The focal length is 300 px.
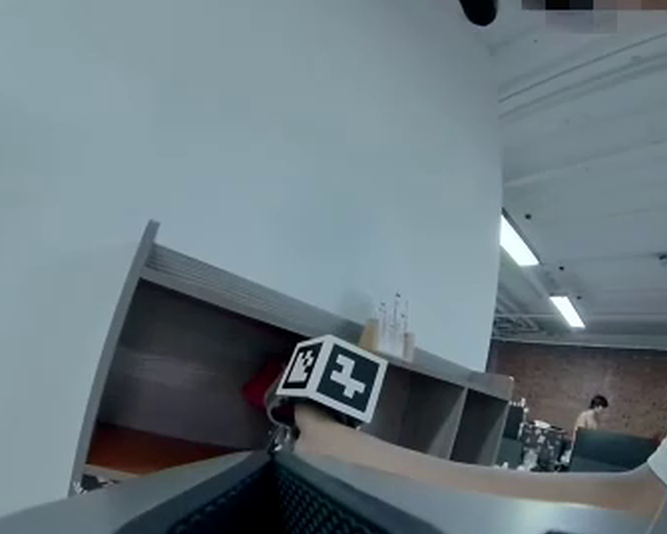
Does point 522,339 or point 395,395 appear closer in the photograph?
point 395,395

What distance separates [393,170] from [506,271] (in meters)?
3.709

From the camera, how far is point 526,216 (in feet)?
8.820

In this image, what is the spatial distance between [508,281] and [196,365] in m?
4.462

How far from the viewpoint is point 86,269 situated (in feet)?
1.060

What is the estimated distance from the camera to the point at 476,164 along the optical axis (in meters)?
1.005

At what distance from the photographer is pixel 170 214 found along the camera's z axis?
1.325 ft

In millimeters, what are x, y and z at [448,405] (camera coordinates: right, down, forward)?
(249, 282, 583)

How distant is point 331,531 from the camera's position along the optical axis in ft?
0.212

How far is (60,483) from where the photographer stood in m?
0.243

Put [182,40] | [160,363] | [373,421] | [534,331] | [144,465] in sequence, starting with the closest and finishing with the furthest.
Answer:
[144,465]
[160,363]
[182,40]
[373,421]
[534,331]

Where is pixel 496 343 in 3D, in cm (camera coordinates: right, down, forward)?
(339.7, 149.8, 584.6)

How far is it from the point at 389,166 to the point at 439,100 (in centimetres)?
42.1

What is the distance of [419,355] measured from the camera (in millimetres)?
687

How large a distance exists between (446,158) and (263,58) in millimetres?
586

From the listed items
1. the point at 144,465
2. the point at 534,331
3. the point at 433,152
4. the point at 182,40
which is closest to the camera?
the point at 144,465

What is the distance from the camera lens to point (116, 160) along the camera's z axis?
364mm

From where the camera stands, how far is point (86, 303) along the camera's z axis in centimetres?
31.7

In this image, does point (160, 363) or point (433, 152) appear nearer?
point (160, 363)

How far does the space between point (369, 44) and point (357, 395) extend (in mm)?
888

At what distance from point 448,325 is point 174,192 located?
2.353 ft

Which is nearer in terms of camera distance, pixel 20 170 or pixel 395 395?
pixel 20 170

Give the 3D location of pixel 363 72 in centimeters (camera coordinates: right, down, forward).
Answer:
(8.8, -49.3, 71.5)
